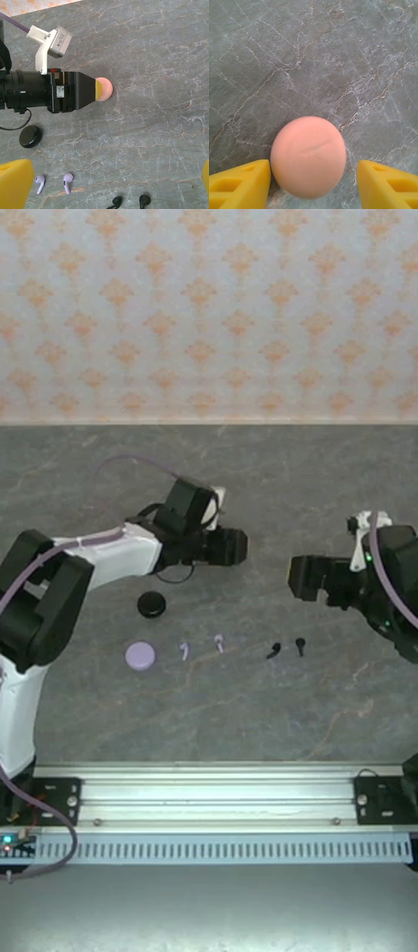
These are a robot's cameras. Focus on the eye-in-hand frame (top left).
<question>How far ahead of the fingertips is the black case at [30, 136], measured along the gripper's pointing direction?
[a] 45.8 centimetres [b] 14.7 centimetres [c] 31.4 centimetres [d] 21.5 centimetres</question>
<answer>[d] 21.5 centimetres</answer>
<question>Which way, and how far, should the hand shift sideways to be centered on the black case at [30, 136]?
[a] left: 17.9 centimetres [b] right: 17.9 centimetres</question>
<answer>[a] left: 17.9 centimetres</answer>
